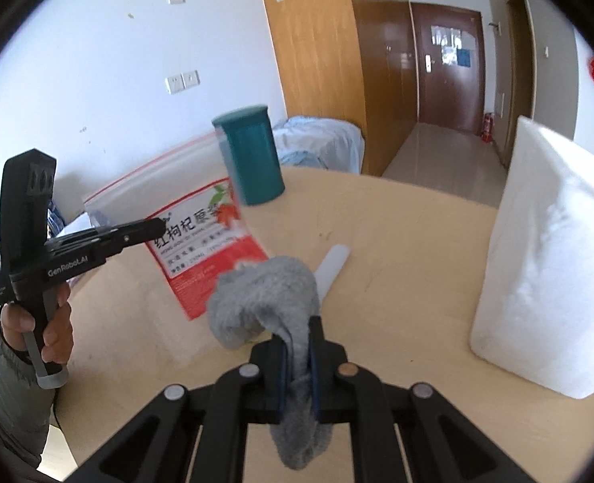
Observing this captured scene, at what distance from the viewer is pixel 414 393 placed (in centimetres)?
5.8

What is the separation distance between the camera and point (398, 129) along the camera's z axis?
2.102 metres

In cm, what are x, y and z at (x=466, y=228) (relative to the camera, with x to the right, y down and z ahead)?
(22.1, -2.1, 26.7)

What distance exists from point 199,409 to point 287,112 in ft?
5.978

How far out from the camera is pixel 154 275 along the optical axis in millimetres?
297

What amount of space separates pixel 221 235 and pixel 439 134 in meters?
3.461

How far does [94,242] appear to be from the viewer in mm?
135

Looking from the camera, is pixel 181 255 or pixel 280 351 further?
pixel 181 255

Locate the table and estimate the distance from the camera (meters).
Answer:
[396, 267], 0.241 meters

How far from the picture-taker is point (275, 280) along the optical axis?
11.7 cm

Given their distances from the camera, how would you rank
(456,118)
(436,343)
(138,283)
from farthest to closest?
(456,118) > (138,283) > (436,343)

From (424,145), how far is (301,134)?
1.796 meters

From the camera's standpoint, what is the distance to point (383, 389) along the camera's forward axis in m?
0.061

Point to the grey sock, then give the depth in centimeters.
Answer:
(267,297), 10.7 centimeters

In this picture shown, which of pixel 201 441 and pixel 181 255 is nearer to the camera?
pixel 201 441

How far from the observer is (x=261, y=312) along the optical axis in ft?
0.344

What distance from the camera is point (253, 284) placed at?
12.0 centimetres

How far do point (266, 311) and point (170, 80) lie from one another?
123.1 cm

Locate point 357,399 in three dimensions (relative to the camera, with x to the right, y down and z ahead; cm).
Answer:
(1.8, 4.5, 5.9)
